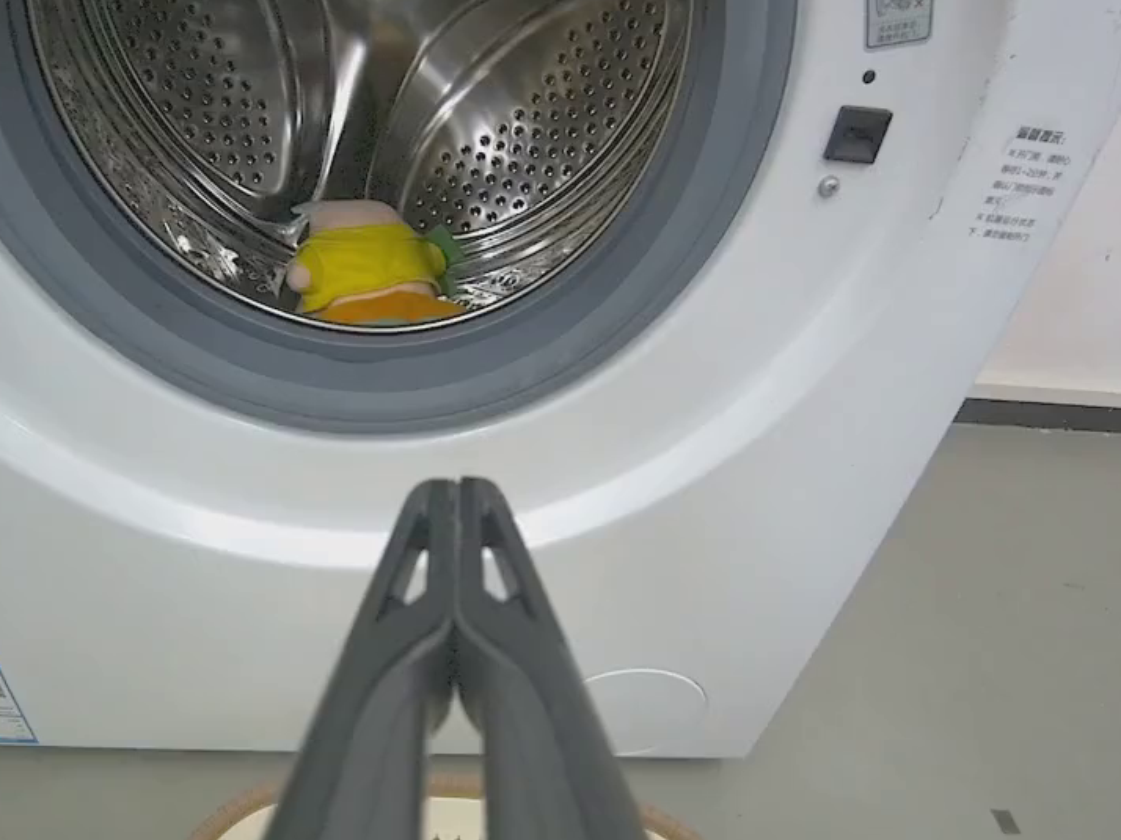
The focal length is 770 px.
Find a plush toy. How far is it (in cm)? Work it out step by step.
Location: (363, 273)
Edge pixels: (292, 262), (448, 262)
Size in the image = 448 - 292 = 156 px
Physical size ≈ 11.5 cm
Depth = focal length * physical size / size in the image = 770 * 11.5 / 156 = 56.8 cm
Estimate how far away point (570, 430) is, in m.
0.406
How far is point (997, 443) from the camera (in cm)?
100.2
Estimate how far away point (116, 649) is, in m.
0.477
